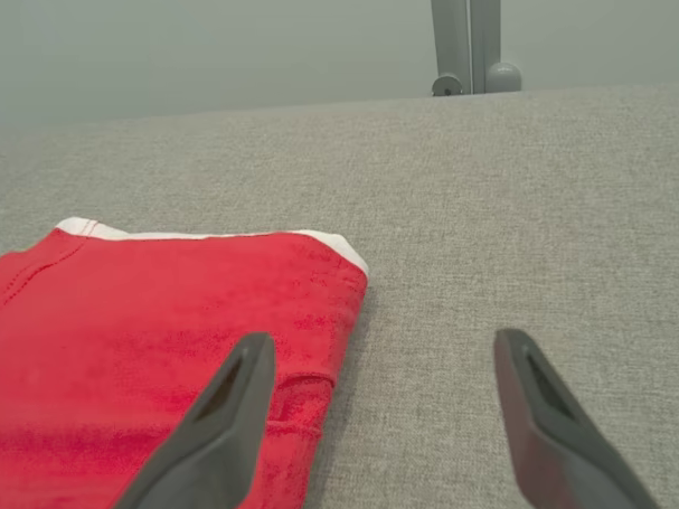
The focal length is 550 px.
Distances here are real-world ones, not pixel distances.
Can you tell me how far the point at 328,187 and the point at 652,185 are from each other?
0.515ft

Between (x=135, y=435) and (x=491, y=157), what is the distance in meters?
0.219

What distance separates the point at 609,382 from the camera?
0.183 metres

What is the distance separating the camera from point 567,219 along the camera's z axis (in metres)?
0.243

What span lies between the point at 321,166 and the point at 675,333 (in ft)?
0.637

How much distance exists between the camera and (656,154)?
266mm

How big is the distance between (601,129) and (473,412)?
0.184m

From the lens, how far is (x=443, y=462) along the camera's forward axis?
17.5 centimetres

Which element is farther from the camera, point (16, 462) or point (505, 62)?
point (505, 62)

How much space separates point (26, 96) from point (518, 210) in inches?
28.92

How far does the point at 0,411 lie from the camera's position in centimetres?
16.2

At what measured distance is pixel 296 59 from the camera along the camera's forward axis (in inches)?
24.82

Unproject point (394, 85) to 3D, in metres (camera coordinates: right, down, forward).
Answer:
(0.061, -0.185, 0.620)

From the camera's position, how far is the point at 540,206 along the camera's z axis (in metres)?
0.254

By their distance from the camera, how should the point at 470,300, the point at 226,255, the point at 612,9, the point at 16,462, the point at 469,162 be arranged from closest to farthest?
1. the point at 16,462
2. the point at 226,255
3. the point at 470,300
4. the point at 469,162
5. the point at 612,9

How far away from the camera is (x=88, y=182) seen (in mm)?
348

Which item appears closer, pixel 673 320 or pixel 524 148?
pixel 673 320

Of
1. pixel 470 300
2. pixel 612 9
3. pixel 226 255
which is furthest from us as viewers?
pixel 612 9

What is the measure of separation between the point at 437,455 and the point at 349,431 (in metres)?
0.032

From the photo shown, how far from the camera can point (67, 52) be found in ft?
2.287

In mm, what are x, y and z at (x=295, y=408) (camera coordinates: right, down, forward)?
(-14, 49, 171)

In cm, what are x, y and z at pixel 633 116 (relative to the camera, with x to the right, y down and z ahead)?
(15.7, -7.3, 29.2)
